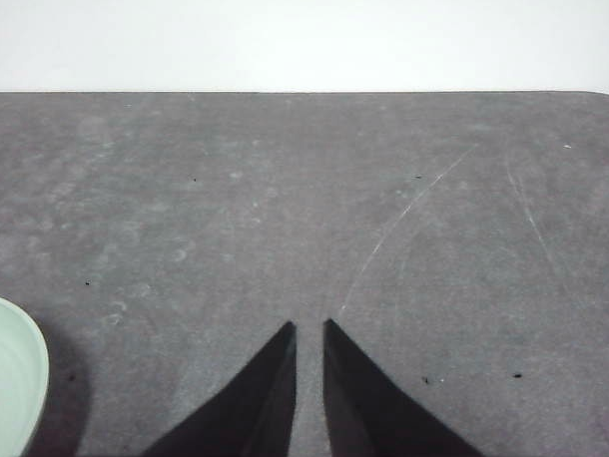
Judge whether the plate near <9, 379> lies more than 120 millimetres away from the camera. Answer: Yes.
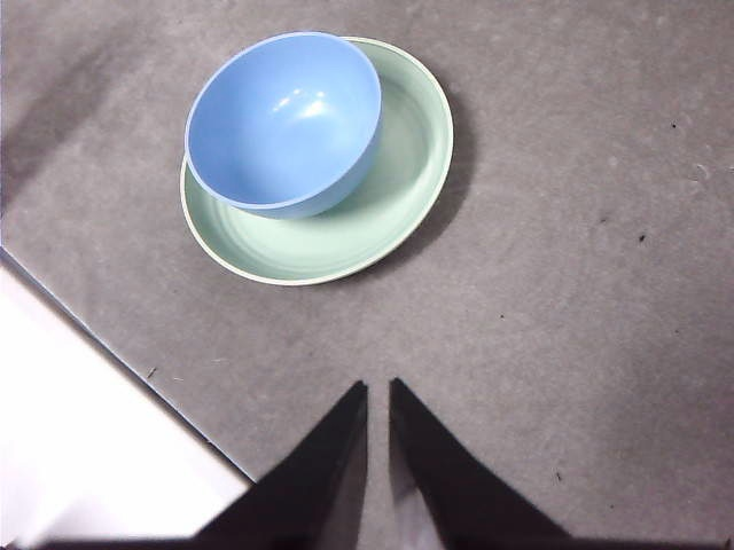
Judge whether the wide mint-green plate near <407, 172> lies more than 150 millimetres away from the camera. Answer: Yes.
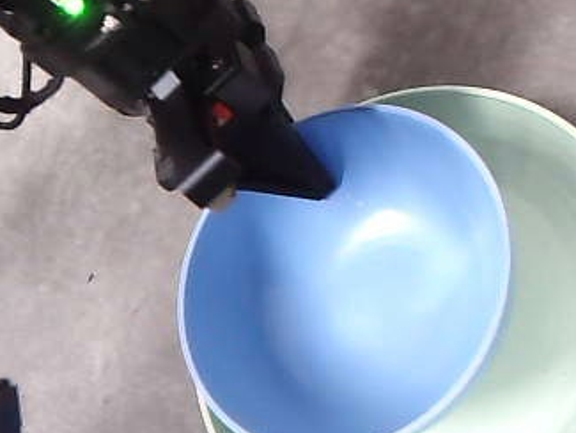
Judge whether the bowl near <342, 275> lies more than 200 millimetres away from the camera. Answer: Yes.
